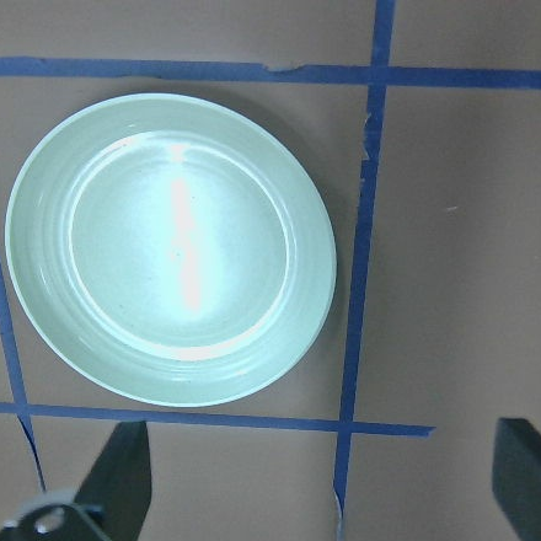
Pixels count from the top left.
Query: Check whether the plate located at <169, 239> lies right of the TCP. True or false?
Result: False.
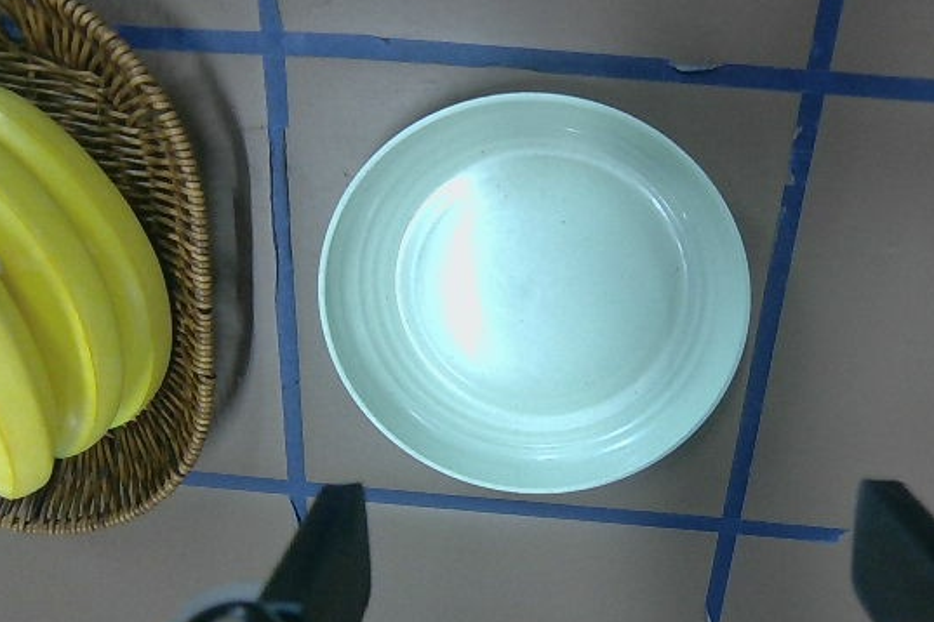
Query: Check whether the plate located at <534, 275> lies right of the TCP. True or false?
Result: False.
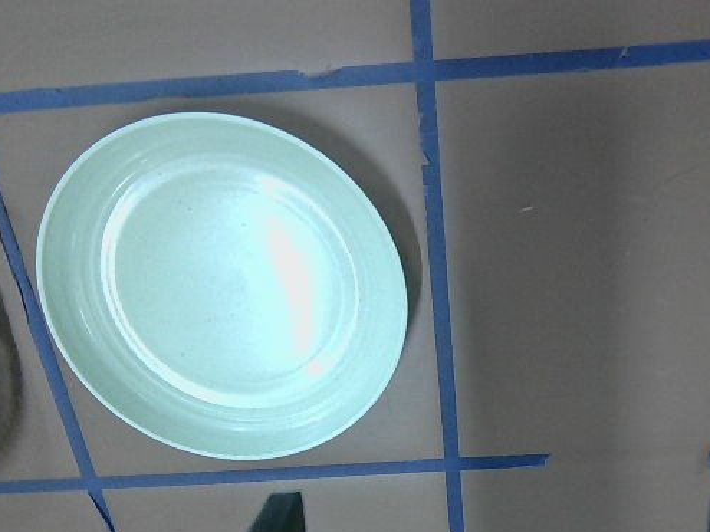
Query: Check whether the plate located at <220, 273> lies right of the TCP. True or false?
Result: False.
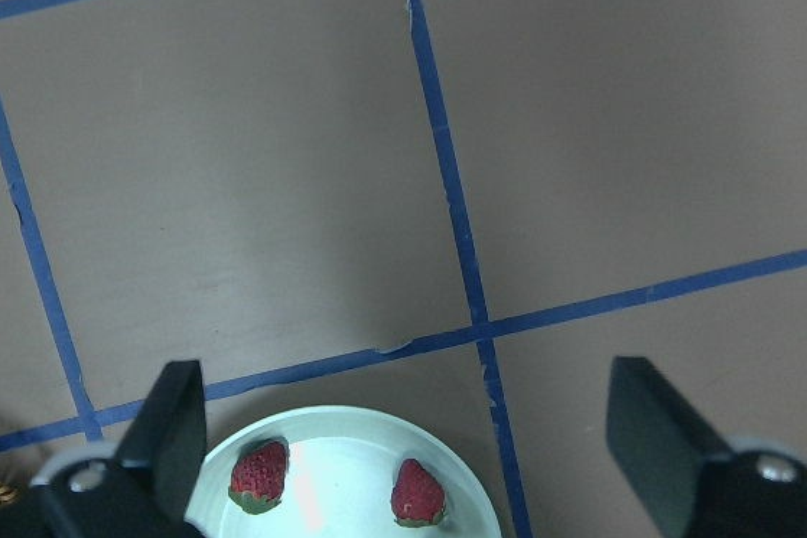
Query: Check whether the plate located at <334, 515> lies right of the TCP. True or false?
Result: False.
